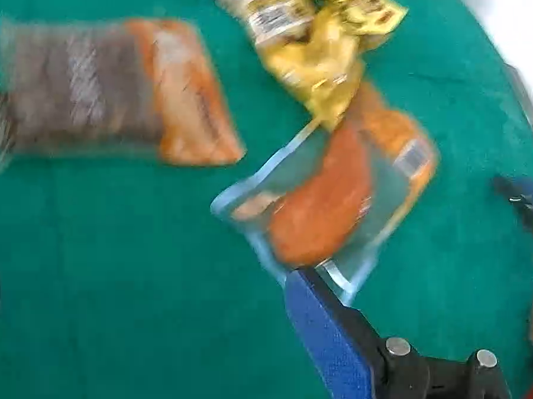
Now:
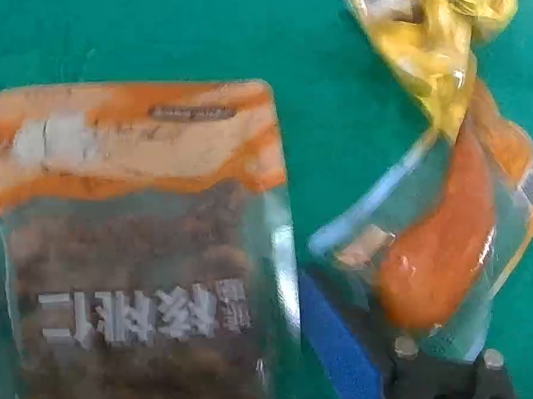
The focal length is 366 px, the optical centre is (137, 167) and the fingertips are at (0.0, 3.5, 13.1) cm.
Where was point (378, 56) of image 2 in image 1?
[268, 72]
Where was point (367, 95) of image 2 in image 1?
[262, 102]
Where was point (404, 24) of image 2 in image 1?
[292, 47]
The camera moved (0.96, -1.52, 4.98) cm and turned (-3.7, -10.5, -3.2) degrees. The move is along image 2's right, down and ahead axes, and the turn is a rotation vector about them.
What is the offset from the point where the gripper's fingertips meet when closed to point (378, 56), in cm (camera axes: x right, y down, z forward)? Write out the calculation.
Same point in image 1: (268, 72)
Lens distortion: too large to triangulate
Depth ~ 15.7 cm
Right of the camera ~ 12.8 cm
Down from the camera ~ -5.9 cm
Offset = (right, down, depth) - fingertips = (12.8, -5.9, 15.7) - (0.0, 3.5, 13.1) = (12.8, -9.4, 2.6) cm
Between the fingers? no
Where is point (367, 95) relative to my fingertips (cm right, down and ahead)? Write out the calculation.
Same point in image 1: (262, 102)
Lens distortion: too large to triangulate
Depth ~ 14.7 cm
Right of the camera ~ 11.0 cm
Down from the camera ~ -3.4 cm
Offset = (right, down, depth) - fingertips = (11.0, -3.4, 14.7) - (0.0, 3.5, 13.1) = (11.0, -6.9, 1.6) cm
Between the fingers? no
